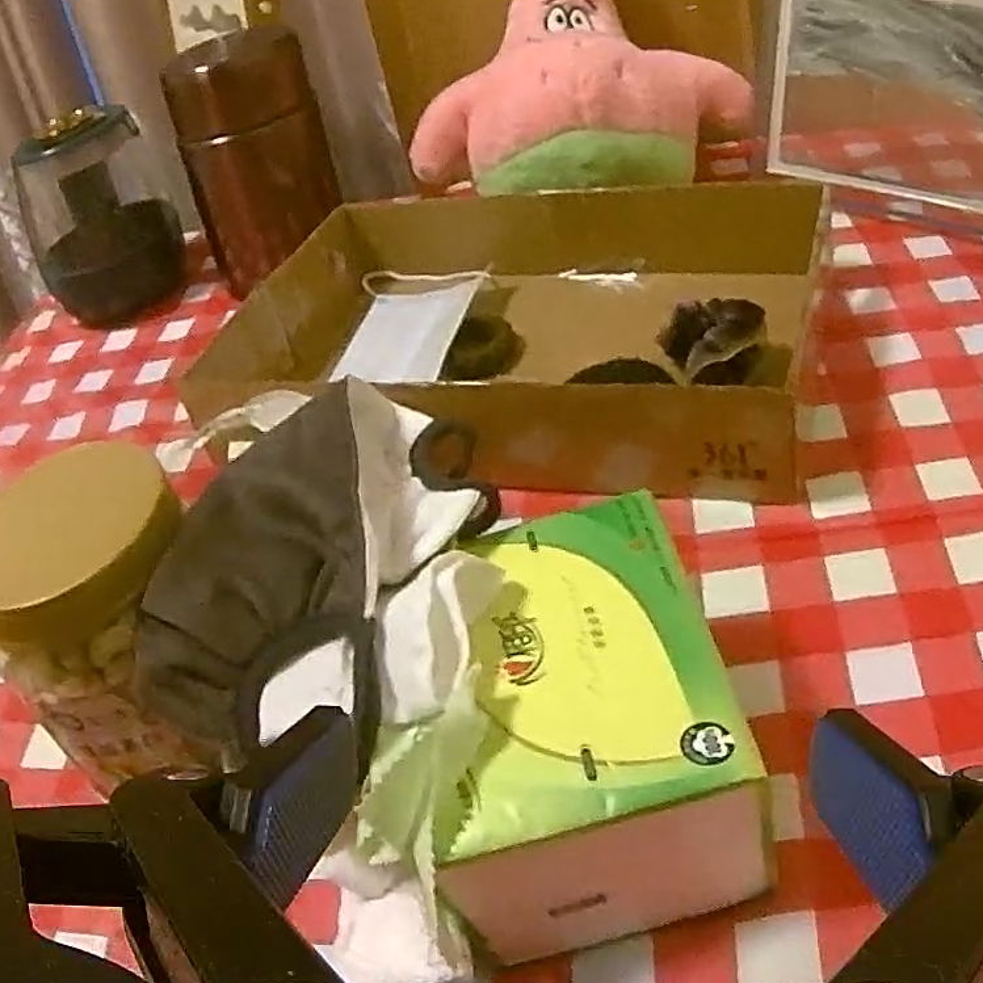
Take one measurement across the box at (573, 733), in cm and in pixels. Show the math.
Real size: about 14.1 cm
Endpoints: (513, 529), (633, 932)
Size in the image = sqrt((633 - 513)^2 + (932 - 529)^2) = 420 px
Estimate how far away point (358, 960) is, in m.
0.279
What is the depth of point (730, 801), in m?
0.257
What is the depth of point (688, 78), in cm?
64.0
